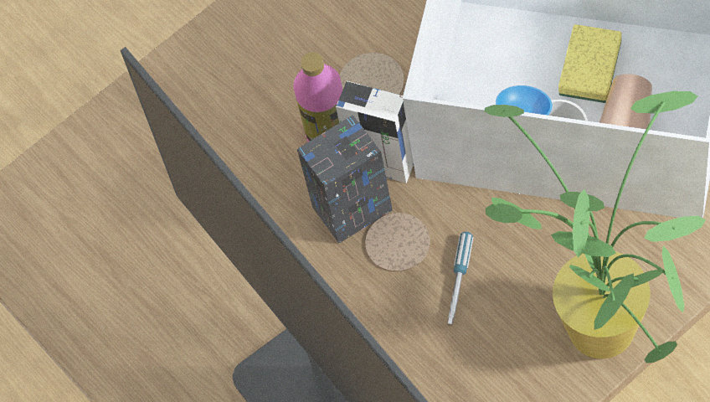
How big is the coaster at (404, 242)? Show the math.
Physical size ≈ 8.7 cm
Endpoints: (366, 242), (429, 242)
Size in the image = 429 - 366 = 63 px
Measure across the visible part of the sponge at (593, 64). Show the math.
Physical size ≈ 7.1 cm
Endpoints: (565, 57), (614, 69)
Size in the image = √((614 - 565)² + (69 - 57)²) = 50 px
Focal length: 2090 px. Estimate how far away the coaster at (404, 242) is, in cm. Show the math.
Depth = focal length × physical size / size in the image = 2090 × 8.7 / 63 = 288.6 cm
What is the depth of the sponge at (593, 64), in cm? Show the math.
Depth = focal length × physical size / size in the image = 2090 × 7.1 / 50 = 296.8 cm
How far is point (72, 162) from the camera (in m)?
3.00
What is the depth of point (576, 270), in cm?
258.9
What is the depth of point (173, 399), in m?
2.81
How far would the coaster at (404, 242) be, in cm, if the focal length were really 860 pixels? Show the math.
Depth = focal length × physical size / size in the image = 860 × 8.7 / 63 = 118.8 cm
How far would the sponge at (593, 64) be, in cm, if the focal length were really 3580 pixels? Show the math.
Depth = focal length × physical size / size in the image = 3580 × 7.1 / 50 = 508.4 cm
